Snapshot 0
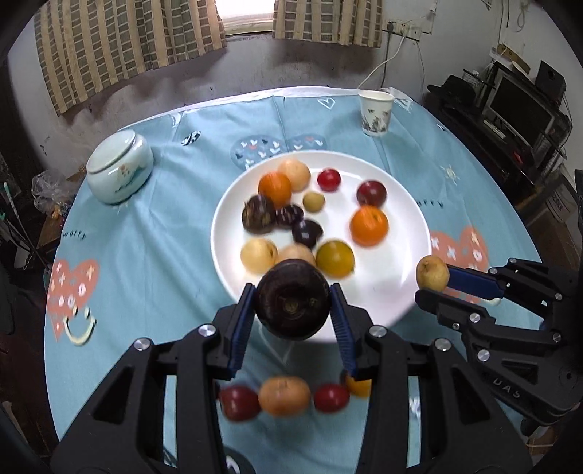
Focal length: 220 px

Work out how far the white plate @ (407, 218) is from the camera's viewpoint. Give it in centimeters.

around 26.1 cm

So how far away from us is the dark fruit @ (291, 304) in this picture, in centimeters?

around 10.6 cm

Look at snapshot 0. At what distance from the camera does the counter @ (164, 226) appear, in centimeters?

around 27.1 cm

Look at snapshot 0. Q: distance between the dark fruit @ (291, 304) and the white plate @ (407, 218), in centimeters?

around 22.2 cm

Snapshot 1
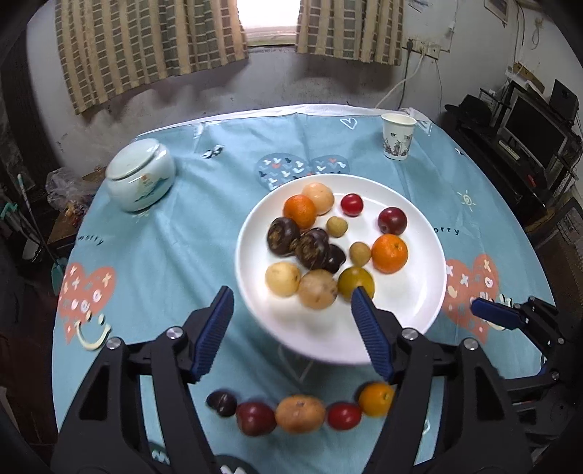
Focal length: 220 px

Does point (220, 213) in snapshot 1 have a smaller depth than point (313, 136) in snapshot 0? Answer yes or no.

yes

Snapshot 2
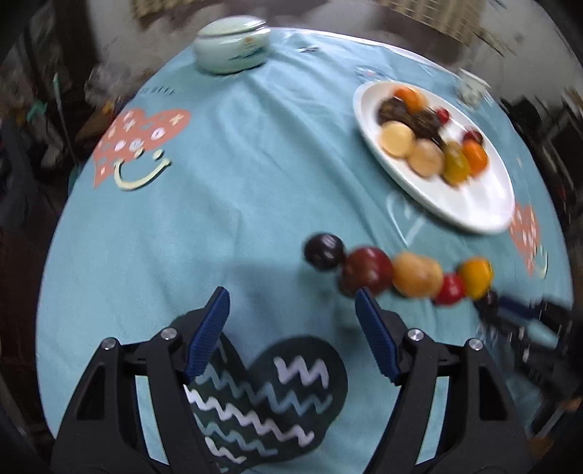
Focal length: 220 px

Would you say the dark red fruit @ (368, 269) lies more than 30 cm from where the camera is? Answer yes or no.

no

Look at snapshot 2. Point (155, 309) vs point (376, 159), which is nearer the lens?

point (155, 309)

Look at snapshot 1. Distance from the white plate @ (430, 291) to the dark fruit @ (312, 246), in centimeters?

around 15.3 cm

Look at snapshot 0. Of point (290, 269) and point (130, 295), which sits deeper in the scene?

point (130, 295)

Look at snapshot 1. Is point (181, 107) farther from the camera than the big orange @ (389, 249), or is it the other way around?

point (181, 107)

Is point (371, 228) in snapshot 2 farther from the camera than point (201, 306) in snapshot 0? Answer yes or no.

no

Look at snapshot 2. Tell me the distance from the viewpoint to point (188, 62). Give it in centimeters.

around 29.7 cm

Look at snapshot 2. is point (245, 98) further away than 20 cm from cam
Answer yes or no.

yes

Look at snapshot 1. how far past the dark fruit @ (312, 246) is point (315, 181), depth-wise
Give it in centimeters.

around 9.2 cm

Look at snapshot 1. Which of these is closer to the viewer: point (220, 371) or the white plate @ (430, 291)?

point (220, 371)

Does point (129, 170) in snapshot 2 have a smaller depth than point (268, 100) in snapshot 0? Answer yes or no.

yes

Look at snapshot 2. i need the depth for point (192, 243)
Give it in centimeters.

around 16.9 cm

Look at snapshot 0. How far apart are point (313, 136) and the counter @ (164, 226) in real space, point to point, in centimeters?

around 29.2 cm

